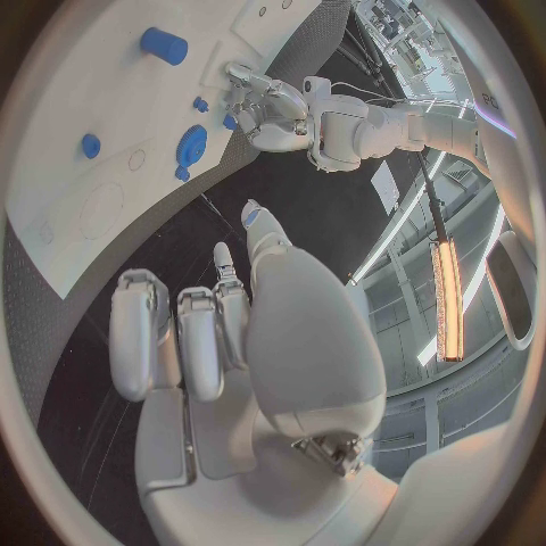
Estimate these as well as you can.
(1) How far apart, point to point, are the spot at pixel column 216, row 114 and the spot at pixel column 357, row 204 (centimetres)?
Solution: 109.0
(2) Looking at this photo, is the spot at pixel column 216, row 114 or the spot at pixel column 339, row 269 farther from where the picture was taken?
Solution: spot at pixel column 339, row 269
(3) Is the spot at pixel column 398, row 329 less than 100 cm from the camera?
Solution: No
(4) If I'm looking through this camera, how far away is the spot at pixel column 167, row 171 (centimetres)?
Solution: 19.1
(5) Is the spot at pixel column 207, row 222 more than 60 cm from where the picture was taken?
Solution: Yes
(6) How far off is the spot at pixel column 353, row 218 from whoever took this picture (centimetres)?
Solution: 100.3
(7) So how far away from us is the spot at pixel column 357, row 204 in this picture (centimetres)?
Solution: 97.2
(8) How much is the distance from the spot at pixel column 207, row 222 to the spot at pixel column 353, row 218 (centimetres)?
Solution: 100.2
